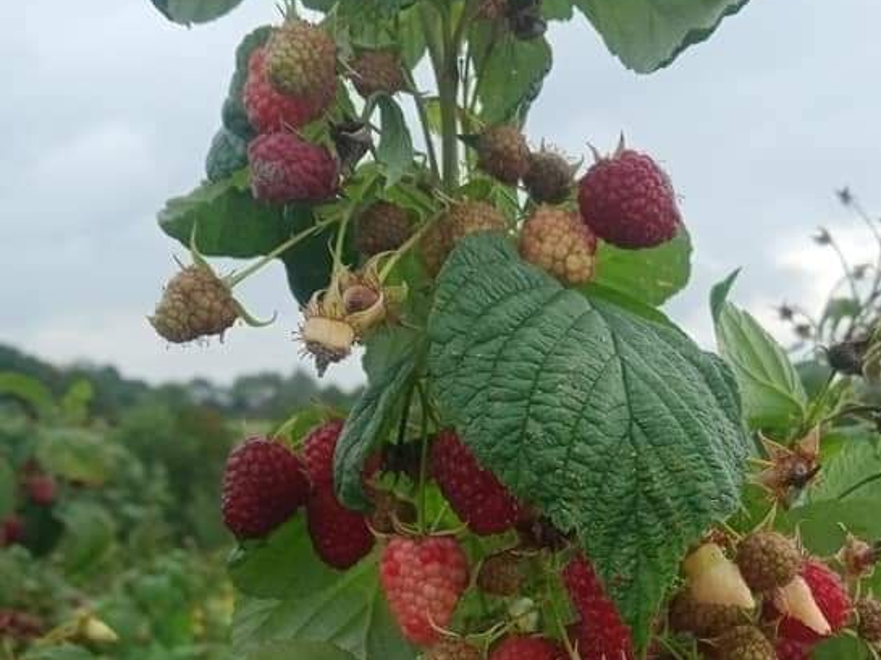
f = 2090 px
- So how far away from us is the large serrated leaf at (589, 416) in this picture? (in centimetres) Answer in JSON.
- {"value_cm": 46.8}
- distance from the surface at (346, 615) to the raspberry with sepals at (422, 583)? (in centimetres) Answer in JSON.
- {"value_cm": 9.2}
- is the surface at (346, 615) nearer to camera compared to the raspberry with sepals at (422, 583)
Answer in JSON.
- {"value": false}
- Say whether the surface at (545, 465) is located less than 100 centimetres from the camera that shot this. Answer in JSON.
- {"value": true}
